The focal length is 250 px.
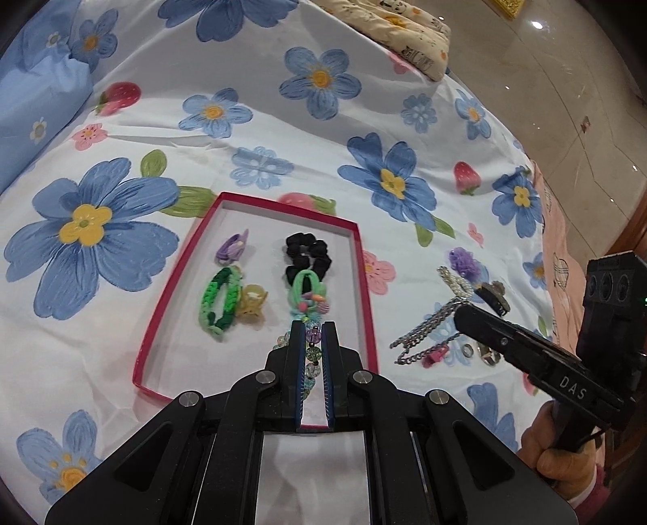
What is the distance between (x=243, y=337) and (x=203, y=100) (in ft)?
1.518

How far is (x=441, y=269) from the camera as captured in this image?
428 millimetres

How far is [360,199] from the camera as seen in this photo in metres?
0.451

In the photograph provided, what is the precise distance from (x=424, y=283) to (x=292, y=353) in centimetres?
34.7

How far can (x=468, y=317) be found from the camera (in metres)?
0.139

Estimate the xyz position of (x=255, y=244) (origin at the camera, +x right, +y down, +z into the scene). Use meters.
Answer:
(-0.075, -0.028, 0.324)

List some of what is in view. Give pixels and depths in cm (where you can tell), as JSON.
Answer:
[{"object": "red tray", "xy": [362, 290], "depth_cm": 29.6}, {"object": "beaded bracelet", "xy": [311, 355]}, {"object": "flowered bedspread", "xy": [263, 133], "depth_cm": 44.1}]

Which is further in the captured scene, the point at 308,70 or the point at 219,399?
the point at 308,70

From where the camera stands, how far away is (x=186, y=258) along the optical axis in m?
0.254

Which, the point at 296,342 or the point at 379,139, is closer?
the point at 296,342

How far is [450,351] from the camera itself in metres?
0.310

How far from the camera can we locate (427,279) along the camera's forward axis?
0.392 metres

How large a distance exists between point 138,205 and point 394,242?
410 millimetres

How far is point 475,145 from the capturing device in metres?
0.569

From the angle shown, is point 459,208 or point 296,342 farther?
point 459,208

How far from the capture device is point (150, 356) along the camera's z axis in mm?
178

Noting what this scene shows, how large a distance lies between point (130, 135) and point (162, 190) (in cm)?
17.8

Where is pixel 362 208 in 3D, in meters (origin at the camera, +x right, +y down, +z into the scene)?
(0.092, -0.103, 0.439)
